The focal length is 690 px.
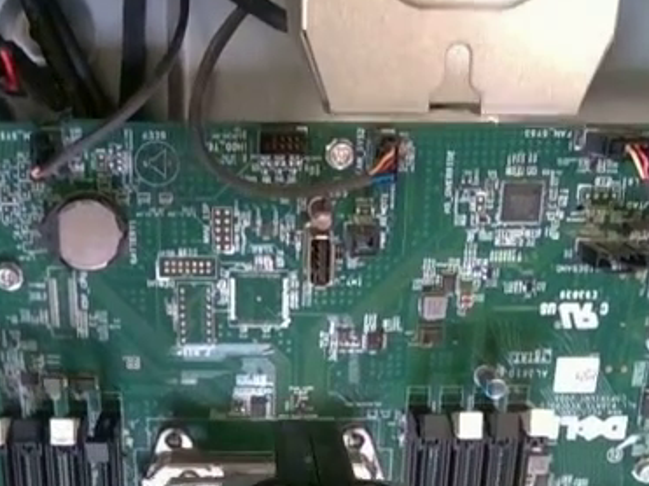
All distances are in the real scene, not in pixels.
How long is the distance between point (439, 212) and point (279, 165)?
47 mm

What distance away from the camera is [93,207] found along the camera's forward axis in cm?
18.2

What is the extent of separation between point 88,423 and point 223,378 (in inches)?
1.68

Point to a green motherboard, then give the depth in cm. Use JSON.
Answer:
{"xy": [445, 240], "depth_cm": 20.0}

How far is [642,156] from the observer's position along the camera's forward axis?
18.1 cm

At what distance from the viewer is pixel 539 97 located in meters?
0.109

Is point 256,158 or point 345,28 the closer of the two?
point 345,28

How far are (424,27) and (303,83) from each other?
97 mm

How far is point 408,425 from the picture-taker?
21.2cm

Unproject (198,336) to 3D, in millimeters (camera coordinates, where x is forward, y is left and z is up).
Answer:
(200, 37, -28)

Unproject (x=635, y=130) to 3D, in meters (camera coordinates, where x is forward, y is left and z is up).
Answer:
(0.198, -0.085, 0.031)

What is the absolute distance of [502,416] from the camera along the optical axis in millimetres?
196

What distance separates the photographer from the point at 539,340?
0.694ft

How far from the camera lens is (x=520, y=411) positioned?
0.702ft

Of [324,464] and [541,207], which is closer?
[324,464]

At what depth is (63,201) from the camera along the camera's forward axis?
0.597 ft

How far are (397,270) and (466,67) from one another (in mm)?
100

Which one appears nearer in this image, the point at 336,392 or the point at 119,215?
the point at 119,215

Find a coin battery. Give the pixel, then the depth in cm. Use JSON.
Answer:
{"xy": [84, 233], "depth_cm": 18.4}
